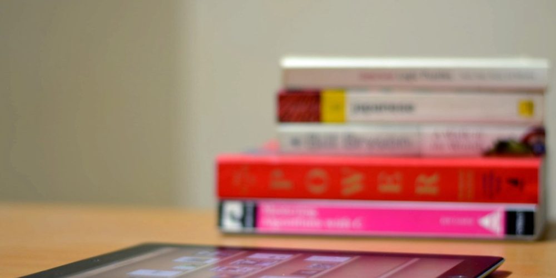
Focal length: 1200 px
Taking the book located at <378, 179> as the reference, how far behind it is pixel <146, 140> in depth (mm)? Roughly is fine. Digits only.
290
Is the white book located at <414, 72> nearer to the camera than pixel <54, 30>, or the other way round?
white book located at <414, 72>
Range to the stack of books located at <396, 150> (mm)? Roughly is fine. Digits only.
877
Let me know the depth of the pink book located at <381, 219>. [mm] Roughly is fine. Digits only.
851
